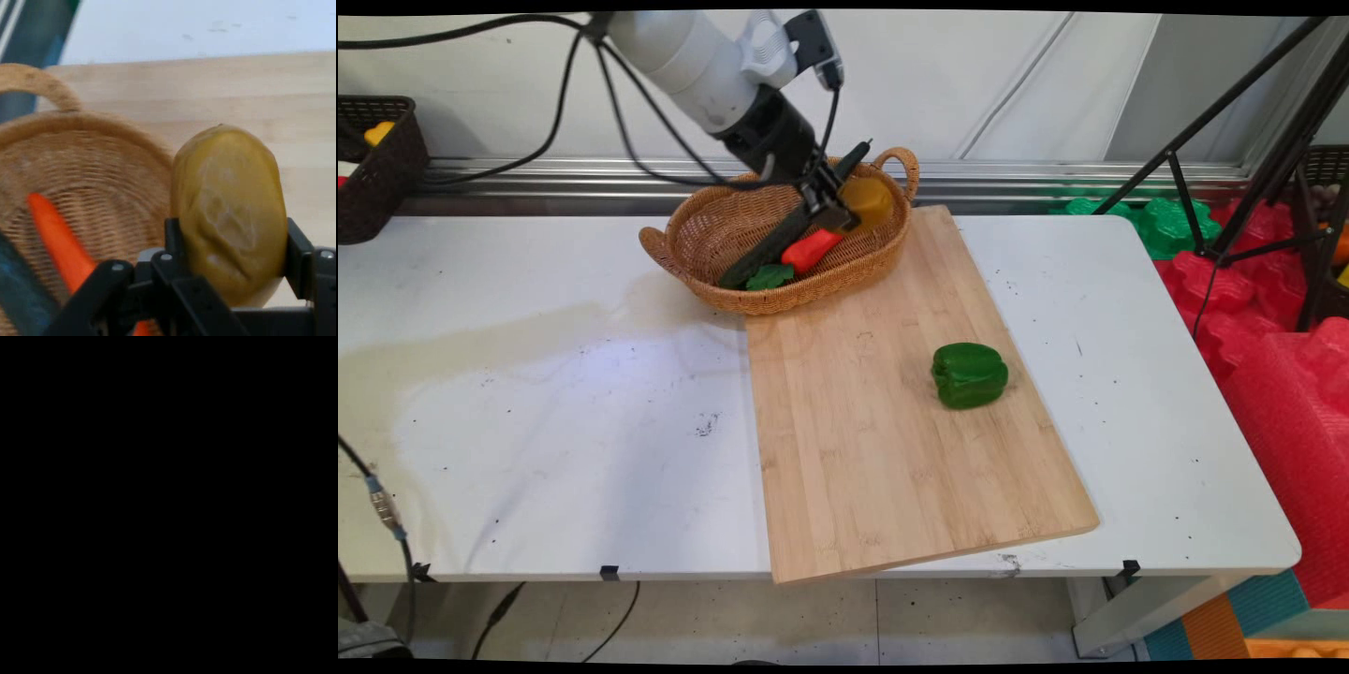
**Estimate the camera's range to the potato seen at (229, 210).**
approximately 16.1 centimetres

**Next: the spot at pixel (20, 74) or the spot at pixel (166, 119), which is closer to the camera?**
the spot at pixel (20, 74)

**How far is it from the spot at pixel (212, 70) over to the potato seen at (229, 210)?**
approximately 29.9 centimetres

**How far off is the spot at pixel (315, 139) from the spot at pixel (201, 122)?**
approximately 10.6 centimetres

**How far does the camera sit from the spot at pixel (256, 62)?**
approximately 43.2 centimetres

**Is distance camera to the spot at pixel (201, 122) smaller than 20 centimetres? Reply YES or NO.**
NO

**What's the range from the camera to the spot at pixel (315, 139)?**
approximately 39.5 centimetres

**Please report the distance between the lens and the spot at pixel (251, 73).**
approximately 42.8 centimetres

